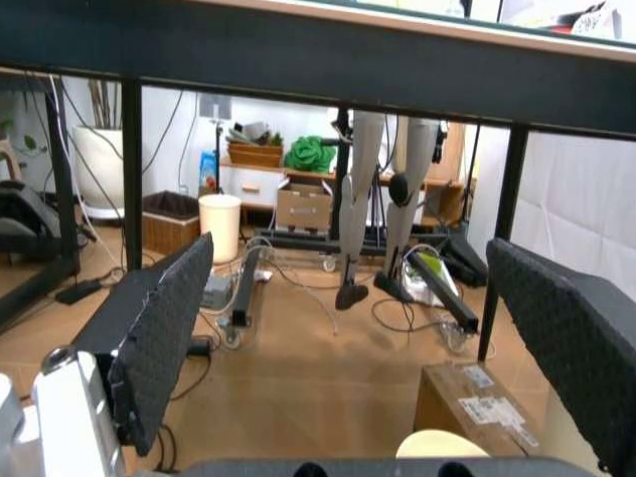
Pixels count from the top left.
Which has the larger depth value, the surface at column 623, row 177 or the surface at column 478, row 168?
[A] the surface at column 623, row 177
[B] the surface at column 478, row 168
[B] the surface at column 478, row 168
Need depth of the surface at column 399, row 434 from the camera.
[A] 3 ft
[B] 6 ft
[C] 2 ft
[A] 3 ft
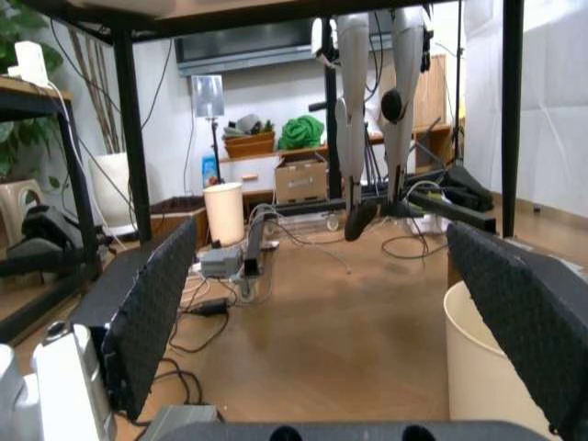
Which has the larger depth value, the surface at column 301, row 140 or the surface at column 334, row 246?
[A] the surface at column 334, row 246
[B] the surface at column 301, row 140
[B] the surface at column 301, row 140
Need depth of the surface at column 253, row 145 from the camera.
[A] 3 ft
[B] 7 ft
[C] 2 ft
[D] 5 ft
[B] 7 ft
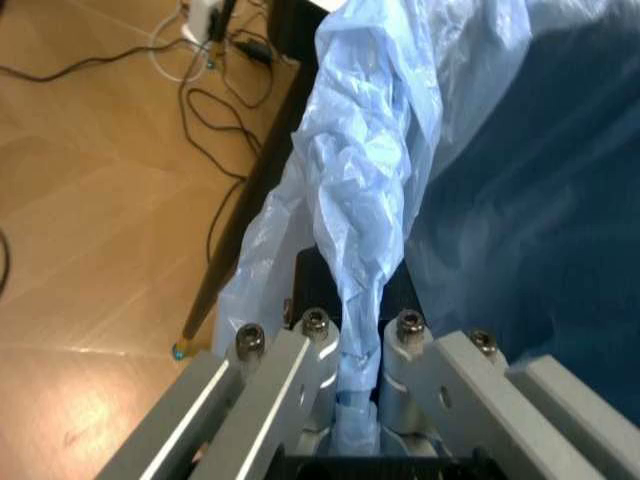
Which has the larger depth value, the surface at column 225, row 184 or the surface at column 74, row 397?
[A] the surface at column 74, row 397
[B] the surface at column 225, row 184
[B] the surface at column 225, row 184
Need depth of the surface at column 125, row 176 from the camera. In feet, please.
3 ft.
